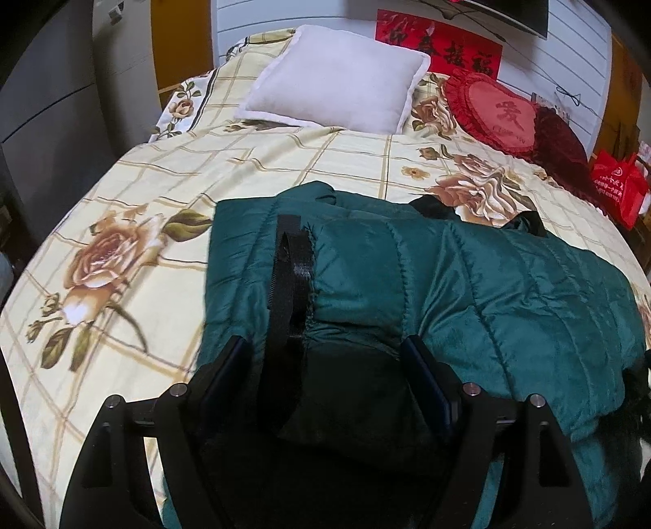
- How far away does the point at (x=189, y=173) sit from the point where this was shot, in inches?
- 13.1 in
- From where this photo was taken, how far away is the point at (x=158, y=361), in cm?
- 14.5 cm
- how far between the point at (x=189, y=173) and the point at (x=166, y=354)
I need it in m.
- 0.299 m
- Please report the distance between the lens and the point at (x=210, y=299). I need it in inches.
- 5.1 in
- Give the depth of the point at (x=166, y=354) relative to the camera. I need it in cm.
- 15.0 cm
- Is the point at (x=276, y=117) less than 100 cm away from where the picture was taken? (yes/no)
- Yes
